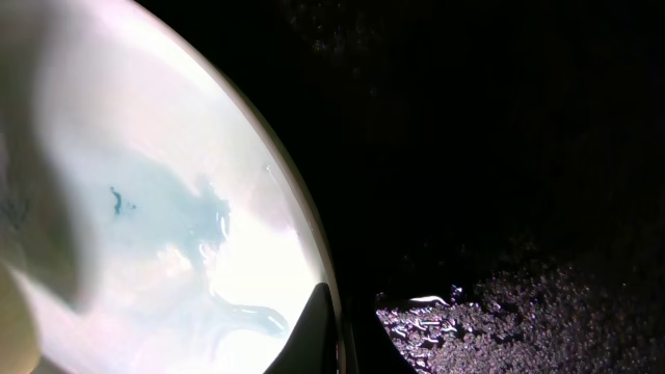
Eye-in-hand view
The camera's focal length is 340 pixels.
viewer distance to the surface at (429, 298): 3.8 inches
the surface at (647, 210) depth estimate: 2.9 inches
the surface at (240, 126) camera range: 3.5 inches
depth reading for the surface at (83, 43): 3.7 inches
